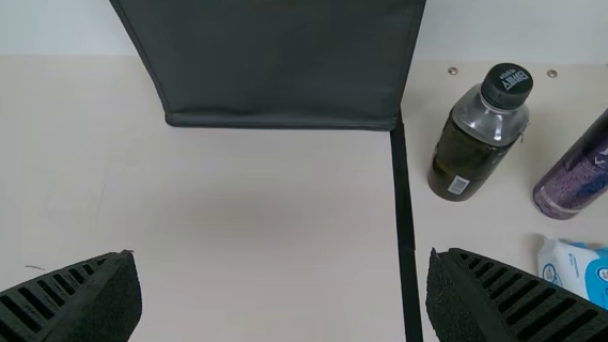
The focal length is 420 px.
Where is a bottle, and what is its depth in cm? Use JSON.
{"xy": [479, 134], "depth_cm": 40.2}
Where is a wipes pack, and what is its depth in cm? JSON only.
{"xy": [591, 279], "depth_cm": 42.2}
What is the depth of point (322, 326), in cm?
43.9
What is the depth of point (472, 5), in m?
0.536
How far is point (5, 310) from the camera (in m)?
0.081
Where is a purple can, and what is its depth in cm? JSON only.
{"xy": [596, 160], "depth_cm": 40.4}
